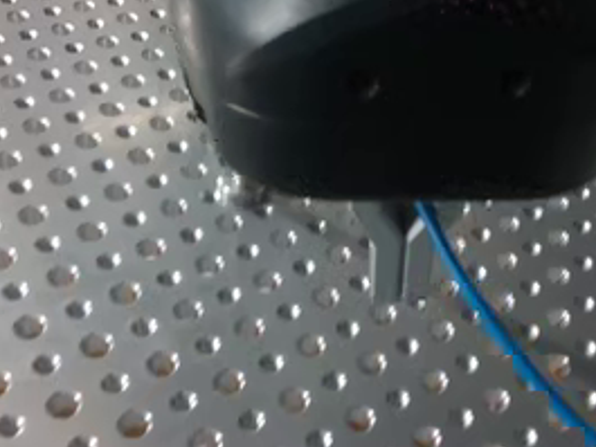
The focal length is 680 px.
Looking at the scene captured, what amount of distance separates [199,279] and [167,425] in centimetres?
5.2

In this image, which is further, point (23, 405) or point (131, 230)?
point (131, 230)

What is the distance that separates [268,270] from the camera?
23.2 centimetres

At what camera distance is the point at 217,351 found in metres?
0.209

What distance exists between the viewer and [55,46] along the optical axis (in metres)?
0.297

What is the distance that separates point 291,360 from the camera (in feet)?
0.686

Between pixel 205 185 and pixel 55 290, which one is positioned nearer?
pixel 55 290

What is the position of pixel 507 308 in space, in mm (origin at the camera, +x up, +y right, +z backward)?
(-30, 73, -233)

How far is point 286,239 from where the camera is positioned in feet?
0.799

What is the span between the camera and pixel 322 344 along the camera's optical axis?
8.45 inches

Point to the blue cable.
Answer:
[518,365]

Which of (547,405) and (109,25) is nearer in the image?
(547,405)

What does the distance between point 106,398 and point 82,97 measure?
13.2cm

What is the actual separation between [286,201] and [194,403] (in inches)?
3.42

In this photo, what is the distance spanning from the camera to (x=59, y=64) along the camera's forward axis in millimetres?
289

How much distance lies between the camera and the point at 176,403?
0.196m

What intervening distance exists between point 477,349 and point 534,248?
56 millimetres

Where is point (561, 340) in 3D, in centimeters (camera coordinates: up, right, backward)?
(-4.0, 9.0, -22.7)
